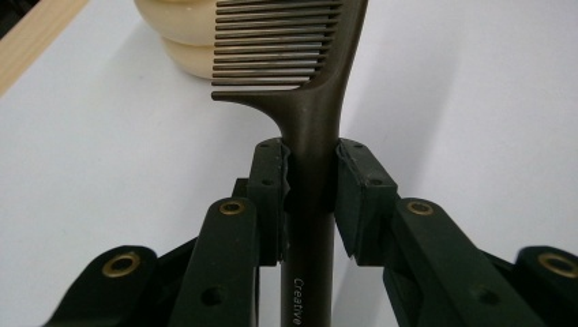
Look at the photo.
> Give the depth of the dark comb at column 310, row 102 relative to the camera. No need to be exact.
9cm
> the depth at the spot at column 239, row 38? No need to be exact.
10cm
> i need the depth for the spot at column 547, row 160
No need to be exact.
17cm
> Depth reading at the spot at column 511, row 273? No need to be exact.
6cm
> Measure how far the spot at column 165, row 109 and the dark comb at column 310, row 102 are from each other. No need to be exact.
16cm
